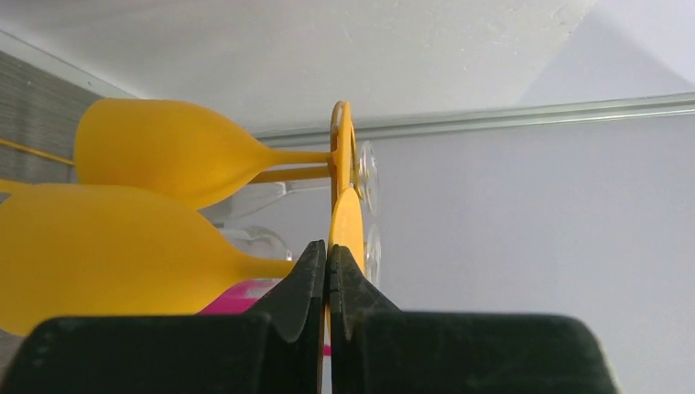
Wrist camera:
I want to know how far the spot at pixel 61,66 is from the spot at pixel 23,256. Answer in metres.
0.379 metres
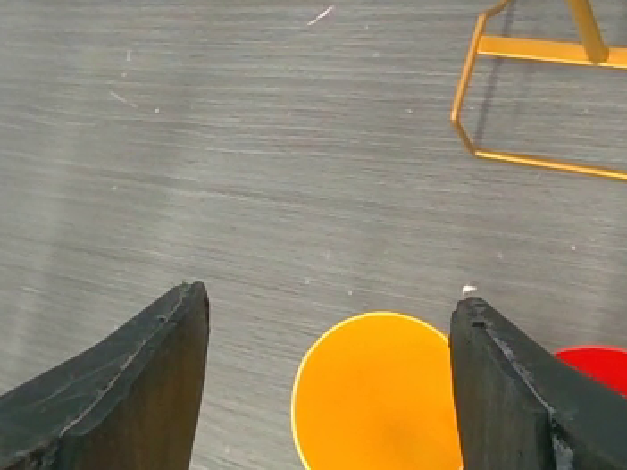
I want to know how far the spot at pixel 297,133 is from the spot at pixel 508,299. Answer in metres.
0.201 metres
